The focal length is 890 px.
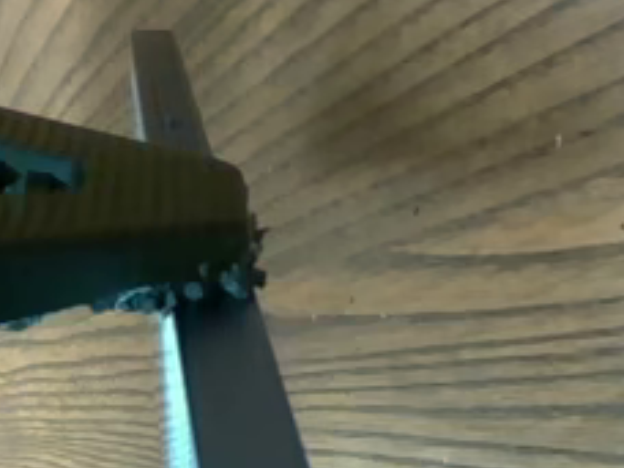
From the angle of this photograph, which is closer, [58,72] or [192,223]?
[192,223]

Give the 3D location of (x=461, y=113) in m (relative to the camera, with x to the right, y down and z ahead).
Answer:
(0.030, -0.024, 0.182)

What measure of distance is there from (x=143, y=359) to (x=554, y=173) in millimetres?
168

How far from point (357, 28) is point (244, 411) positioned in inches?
5.16

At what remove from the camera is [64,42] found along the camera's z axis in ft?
0.942

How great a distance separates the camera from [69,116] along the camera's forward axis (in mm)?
294

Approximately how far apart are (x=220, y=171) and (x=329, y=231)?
5.11 inches

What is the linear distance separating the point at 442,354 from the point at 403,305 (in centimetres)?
1.4

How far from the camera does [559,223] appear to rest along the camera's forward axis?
171 millimetres

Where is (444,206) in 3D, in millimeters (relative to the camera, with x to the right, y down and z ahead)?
(28, -6, 191)

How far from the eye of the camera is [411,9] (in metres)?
0.187

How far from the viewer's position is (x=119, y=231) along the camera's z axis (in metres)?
0.073

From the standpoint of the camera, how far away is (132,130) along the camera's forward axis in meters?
0.269

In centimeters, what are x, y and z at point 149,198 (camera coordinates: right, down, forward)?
(-1.5, -0.3, 7.9)

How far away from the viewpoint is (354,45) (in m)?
0.200

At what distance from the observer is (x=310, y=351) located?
231 mm

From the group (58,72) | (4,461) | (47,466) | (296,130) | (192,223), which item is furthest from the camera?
(4,461)

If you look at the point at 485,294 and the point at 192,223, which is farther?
the point at 485,294

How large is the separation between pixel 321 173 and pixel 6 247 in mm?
150

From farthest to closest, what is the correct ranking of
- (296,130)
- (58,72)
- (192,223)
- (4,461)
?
1. (4,461)
2. (58,72)
3. (296,130)
4. (192,223)

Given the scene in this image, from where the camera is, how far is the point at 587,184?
166mm

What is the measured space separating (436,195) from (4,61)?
19.6cm

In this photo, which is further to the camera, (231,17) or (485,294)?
(231,17)
